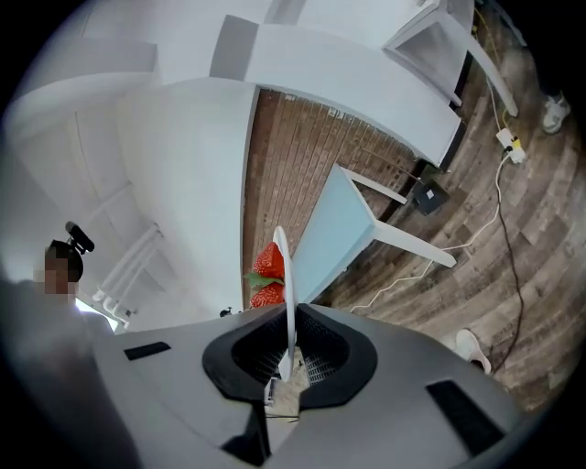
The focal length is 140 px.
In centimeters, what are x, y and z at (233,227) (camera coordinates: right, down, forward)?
(-62.4, -7.6, 138.1)

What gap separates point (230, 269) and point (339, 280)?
63.06 inches

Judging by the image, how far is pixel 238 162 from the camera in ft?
3.00

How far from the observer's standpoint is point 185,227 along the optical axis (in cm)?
147.6

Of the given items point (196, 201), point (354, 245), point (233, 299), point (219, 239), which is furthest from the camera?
point (233, 299)

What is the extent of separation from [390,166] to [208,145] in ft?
4.53

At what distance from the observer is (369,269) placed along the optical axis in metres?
1.21

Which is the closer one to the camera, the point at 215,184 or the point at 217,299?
the point at 215,184

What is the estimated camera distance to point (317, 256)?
818 mm

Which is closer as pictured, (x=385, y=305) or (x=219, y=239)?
(x=385, y=305)

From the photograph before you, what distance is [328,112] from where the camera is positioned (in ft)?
2.35

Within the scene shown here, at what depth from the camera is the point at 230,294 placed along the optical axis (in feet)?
9.23

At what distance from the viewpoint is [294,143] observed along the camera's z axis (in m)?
0.89

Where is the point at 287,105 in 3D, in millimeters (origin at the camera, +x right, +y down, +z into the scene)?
(-36, -851, 715)

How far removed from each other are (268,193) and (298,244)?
2.141ft

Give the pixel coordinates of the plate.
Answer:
(287, 301)

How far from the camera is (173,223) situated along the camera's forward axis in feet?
4.76

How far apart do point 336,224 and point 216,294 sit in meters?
3.54
